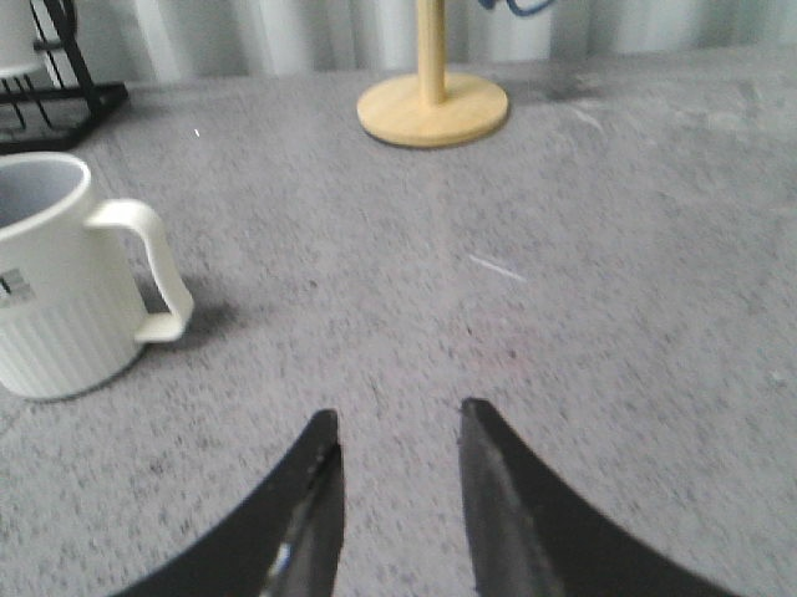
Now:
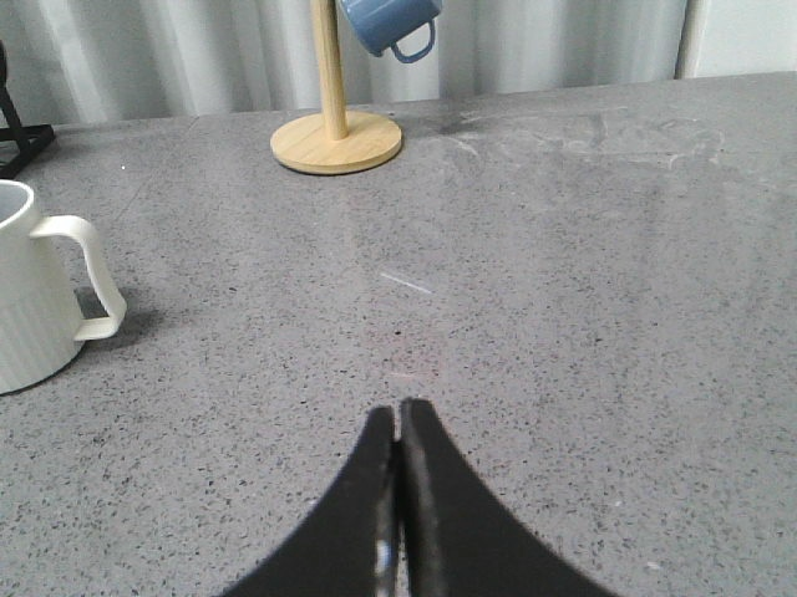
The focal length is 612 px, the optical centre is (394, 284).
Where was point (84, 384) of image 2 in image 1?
[143, 394]
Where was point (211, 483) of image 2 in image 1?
hidden
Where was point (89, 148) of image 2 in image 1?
[162, 109]
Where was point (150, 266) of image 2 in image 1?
[221, 250]
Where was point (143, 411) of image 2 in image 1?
[208, 433]
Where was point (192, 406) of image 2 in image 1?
[264, 431]
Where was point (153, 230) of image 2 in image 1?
[227, 207]
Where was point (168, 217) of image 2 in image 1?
[243, 191]
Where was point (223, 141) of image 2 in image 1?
[304, 104]
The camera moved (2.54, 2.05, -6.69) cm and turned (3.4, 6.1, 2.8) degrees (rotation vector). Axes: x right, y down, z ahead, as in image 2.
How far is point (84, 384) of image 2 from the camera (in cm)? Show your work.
In image 1: (143, 394)
Lens distortion: small
Without the rotation = (143, 394) rotated by (-3.4, -6.1, -2.8) degrees = (66, 453)
Parallax in y = 453 − 384 = 69 px
Pixels from centre = 453 − 284 = 169 px
Depth = (focal length × move down − pixels from centre × move ahead) ÷ parallax = (612 × 2.05 − 169 × (-6.69)) ÷ 69 = (1254.6 − (-1130.61)) ÷ 69 = 2385.21 ÷ 69 = 34.6 cm
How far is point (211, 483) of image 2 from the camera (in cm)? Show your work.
In image 1: hidden, so can't triangulate
Depth ≈ 28.6 cm
